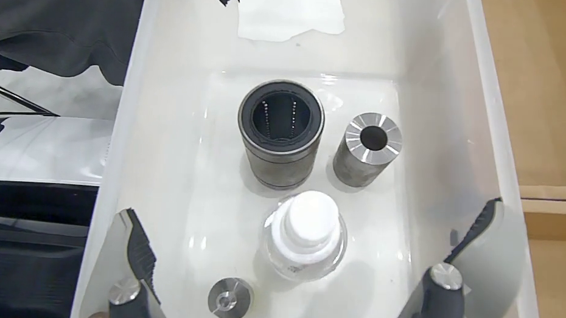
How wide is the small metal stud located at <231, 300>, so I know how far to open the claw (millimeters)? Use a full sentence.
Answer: The breadth of the small metal stud located at <231, 300> is about 25 millimeters.
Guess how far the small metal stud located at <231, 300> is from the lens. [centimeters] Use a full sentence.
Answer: In this image, the depth of the small metal stud located at <231, 300> is roughly 16.0 centimeters.
